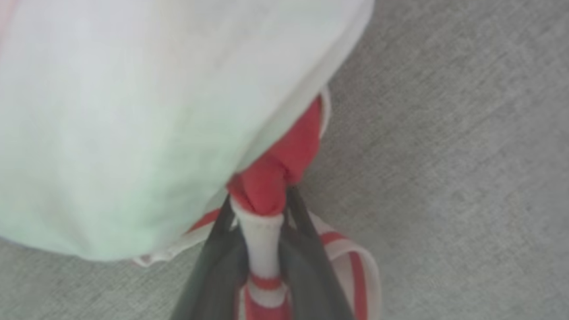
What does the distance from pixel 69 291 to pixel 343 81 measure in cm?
12.9

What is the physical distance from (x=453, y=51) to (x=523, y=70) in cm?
2.4

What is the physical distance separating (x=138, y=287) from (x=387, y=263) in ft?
0.309

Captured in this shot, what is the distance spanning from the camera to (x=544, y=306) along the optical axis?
128 mm

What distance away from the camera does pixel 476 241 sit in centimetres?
11.7

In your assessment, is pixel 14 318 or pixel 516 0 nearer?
pixel 516 0

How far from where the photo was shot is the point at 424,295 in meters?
0.123

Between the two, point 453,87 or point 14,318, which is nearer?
point 453,87

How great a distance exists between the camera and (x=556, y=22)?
0.096 m

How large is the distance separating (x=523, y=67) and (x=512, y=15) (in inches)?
0.64

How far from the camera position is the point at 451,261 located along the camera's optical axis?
0.119 meters

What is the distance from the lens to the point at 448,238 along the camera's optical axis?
116 mm

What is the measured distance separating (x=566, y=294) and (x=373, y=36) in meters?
0.129

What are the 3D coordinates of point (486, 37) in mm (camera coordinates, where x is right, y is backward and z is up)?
(61, -98, 37)

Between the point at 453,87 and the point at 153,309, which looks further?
the point at 153,309

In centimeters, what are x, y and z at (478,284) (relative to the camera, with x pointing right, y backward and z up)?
(7.5, -12.3, -4.8)

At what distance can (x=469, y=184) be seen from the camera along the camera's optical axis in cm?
11.0

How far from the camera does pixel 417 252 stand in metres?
0.117

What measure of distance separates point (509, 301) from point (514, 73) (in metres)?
0.089

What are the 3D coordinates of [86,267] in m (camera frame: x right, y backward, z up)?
(-0.075, -0.119, -0.041)

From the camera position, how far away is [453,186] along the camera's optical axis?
0.362ft
